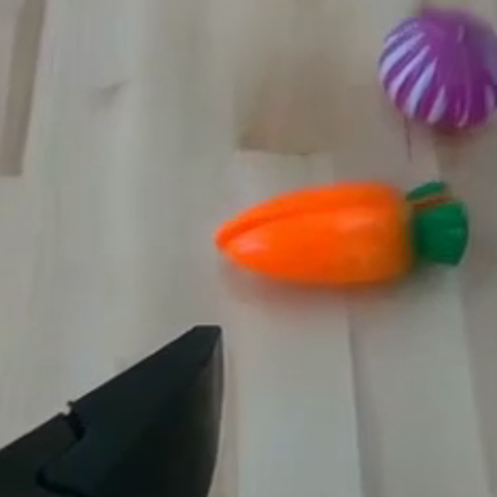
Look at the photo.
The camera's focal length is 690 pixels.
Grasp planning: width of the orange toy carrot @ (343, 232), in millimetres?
37 mm.
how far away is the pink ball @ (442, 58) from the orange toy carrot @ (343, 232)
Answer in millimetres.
89 mm.
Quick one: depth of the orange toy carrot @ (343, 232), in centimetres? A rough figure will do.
25 cm.
